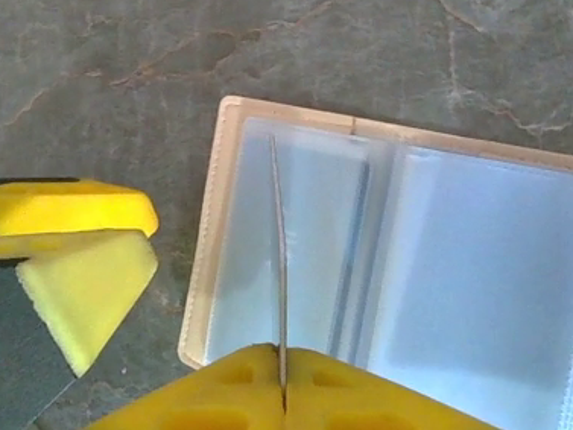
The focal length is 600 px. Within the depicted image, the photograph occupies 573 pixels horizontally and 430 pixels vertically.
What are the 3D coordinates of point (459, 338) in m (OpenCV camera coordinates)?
(0.046, 0.032, 0.162)

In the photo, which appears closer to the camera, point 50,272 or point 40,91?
point 50,272

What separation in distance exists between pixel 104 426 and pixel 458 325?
0.372 ft

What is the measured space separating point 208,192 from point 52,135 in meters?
0.134

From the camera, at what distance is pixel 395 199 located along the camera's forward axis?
17.3 centimetres

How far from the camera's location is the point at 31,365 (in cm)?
15.9

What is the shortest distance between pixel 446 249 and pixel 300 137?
6.2cm

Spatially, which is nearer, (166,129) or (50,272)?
(50,272)

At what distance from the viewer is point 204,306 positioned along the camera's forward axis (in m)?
0.232

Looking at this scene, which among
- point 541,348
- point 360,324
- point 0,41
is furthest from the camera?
point 0,41

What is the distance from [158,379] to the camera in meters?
0.257

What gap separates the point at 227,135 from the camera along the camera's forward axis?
22.3 cm

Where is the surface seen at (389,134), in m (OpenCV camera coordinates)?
(0.032, -0.025, 0.181)

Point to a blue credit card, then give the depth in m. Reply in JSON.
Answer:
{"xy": [497, 266], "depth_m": 0.154}

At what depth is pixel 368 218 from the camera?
18.0 centimetres

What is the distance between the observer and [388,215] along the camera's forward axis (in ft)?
0.575

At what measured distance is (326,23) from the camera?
0.200 meters

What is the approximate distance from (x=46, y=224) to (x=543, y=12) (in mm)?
177
